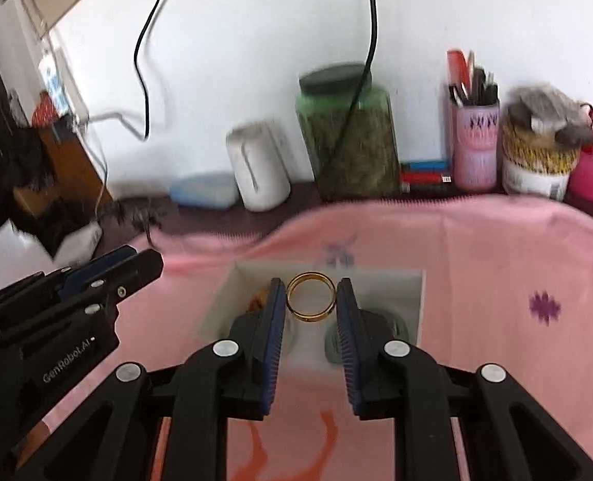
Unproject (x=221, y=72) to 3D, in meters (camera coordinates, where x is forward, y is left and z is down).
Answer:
(0.403, 0.111, -0.239)

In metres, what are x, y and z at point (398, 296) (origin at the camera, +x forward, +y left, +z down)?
(0.271, -0.091, 0.051)

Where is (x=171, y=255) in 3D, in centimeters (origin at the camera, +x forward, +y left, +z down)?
(40.4, 16.7, 2.2)

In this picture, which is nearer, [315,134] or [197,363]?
[197,363]

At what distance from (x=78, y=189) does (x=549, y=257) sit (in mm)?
2520

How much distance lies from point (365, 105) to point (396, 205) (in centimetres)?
12.1

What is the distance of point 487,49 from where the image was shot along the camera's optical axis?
279mm

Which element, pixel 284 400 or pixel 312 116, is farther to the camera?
pixel 312 116

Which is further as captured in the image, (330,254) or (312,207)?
(312,207)

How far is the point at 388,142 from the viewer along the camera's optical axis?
1.103 feet

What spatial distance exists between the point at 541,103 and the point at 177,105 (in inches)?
20.41

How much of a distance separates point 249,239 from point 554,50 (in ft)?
1.531

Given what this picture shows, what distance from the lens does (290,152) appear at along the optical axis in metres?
0.469

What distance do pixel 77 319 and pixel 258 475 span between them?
0.613 feet

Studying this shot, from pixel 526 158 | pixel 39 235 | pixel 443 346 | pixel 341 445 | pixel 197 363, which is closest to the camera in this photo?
pixel 197 363

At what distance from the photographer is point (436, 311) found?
0.260 m

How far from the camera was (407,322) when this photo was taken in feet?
0.852

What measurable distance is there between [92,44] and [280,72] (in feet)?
1.230

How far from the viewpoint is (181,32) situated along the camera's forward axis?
36.7 centimetres

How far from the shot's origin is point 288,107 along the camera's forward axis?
1.370 ft

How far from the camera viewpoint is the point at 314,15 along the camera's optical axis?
1.037 feet

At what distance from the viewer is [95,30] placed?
381mm

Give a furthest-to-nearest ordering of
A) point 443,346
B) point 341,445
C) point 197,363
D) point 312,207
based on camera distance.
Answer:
point 312,207 > point 443,346 > point 341,445 > point 197,363
